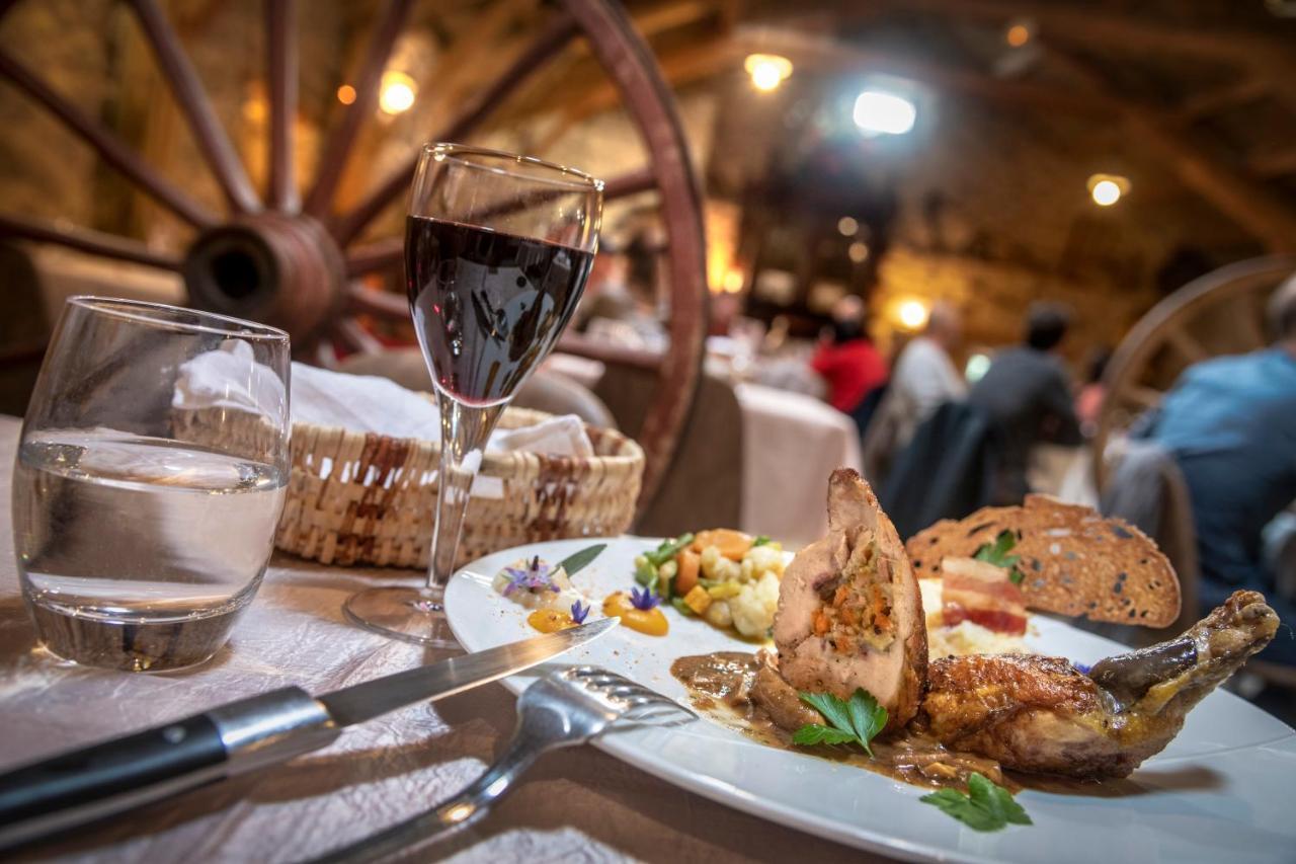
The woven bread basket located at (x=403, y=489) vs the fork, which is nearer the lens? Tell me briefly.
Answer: The fork is nearer.
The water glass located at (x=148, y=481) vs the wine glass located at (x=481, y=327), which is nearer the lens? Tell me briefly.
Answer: The water glass is nearer.
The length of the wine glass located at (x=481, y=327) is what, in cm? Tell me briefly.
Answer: It measures roughly 17.3 centimeters.
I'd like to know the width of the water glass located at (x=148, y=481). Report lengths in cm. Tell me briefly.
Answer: Looks like 7.5 centimeters.
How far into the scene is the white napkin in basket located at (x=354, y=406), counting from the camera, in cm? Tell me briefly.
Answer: I'd say 53.7 centimeters.
